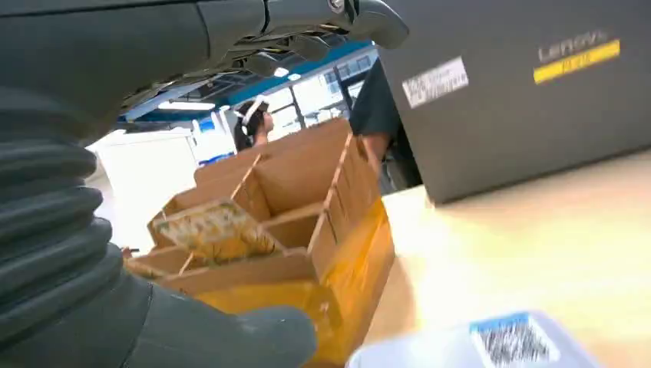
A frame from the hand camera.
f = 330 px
Q: what is distance of the box at [348, 257] to the camera
A rough figure will do.
A: 8 inches
Q: how far away is the point at [331, 347] from the camera in this shot
A rough figure will do.
A: 7 inches
Q: Pick the farther one: the point at [355, 149] or the point at [209, 271].
A: the point at [355, 149]
Q: is the point at [411, 45] further away than 20 inches from cam
(Y/N)
A: N
